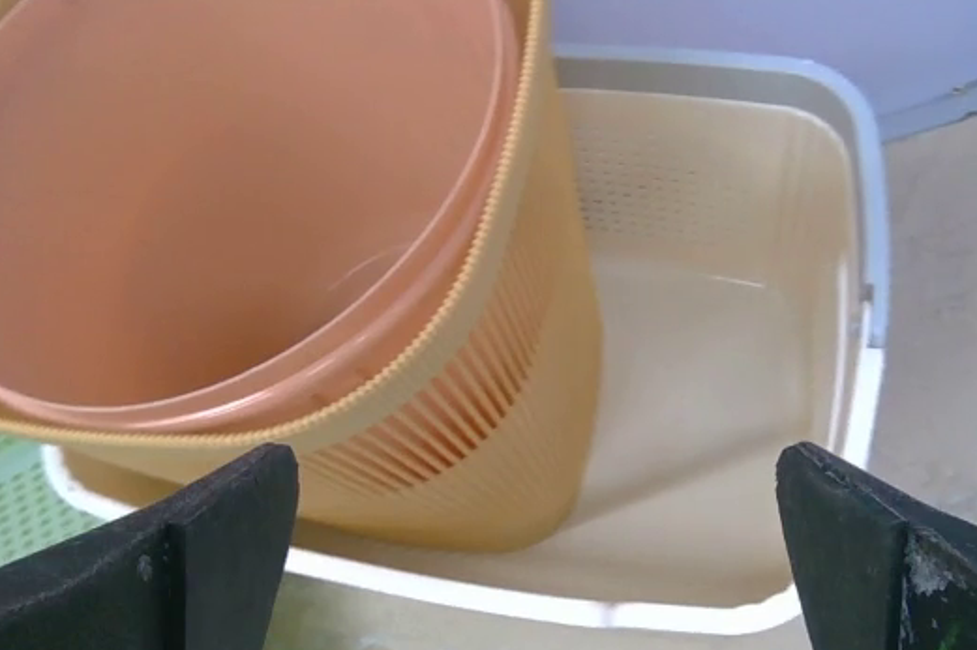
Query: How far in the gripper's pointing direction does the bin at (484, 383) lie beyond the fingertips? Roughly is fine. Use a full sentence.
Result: The remaining forward travel before the fingers are even with the bin at (484, 383) is 102 mm.
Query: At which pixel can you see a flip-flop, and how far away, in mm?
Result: This photo doesn't show any flip-flop.
